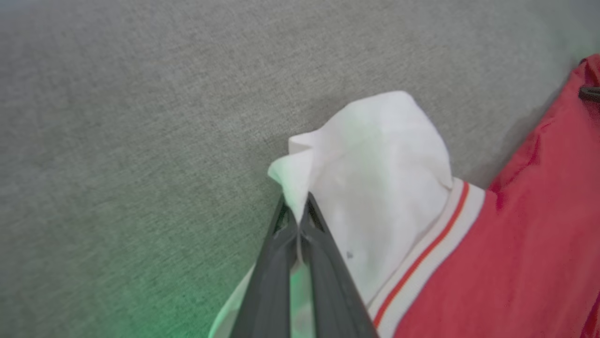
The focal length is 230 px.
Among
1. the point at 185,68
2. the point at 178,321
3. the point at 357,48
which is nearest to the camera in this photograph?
the point at 178,321

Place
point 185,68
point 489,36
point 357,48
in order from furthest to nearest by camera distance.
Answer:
point 489,36 > point 357,48 > point 185,68

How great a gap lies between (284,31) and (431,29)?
0.12m

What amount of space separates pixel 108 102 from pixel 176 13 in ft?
0.21

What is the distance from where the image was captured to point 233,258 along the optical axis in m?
0.11

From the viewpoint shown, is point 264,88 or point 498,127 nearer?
point 264,88

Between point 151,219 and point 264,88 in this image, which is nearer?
point 151,219

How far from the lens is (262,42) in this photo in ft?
0.47

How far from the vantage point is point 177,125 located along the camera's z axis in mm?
120

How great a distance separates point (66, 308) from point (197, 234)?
0.06 meters

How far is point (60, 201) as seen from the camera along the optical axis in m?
0.10

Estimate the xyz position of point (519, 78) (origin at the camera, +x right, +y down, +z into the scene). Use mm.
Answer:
(192, -71, 194)

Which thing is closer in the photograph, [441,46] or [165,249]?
[165,249]

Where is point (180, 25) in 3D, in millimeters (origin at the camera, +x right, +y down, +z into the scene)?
(-69, -79, 134)

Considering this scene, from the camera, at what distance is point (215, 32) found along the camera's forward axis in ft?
0.45

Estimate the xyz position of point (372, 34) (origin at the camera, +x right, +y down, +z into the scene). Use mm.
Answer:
(53, -91, 166)

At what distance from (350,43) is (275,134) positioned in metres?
0.09

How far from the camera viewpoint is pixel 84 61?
117 millimetres

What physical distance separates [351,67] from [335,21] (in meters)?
0.04

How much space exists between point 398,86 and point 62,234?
7.96 inches

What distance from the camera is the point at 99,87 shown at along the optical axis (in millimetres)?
116

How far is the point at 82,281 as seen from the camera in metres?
0.10

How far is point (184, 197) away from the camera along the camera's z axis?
11.3 centimetres
